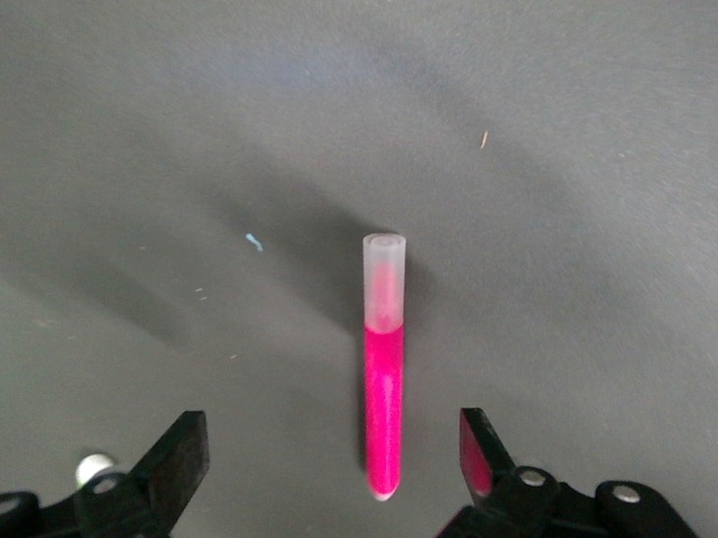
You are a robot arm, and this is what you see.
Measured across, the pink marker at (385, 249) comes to 0.016 meters.
